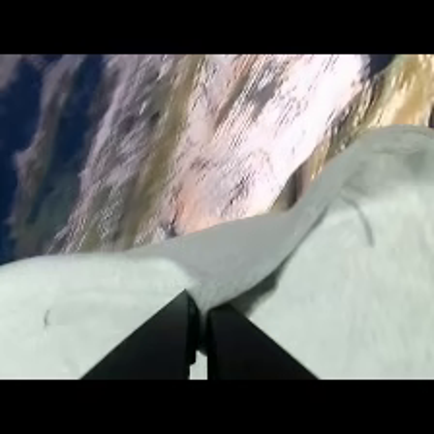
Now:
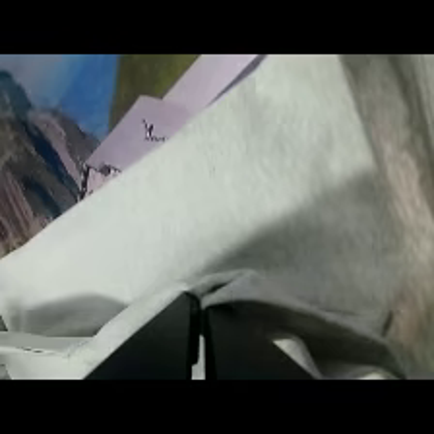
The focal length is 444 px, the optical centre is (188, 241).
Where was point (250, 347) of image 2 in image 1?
on the gripper
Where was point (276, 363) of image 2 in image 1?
on the gripper
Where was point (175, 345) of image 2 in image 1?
on the gripper
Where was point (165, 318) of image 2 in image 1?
on the gripper
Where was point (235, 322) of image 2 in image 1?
on the gripper
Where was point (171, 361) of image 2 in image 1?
on the gripper
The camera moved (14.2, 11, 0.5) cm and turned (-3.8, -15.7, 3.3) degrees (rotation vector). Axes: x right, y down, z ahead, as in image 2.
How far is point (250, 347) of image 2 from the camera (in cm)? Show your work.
In image 1: it moves with the camera, so can't triangulate
Depth ≈ 14.2 cm
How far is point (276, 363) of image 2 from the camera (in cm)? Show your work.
In image 1: it moves with the camera, so can't triangulate
Depth ≈ 13.2 cm
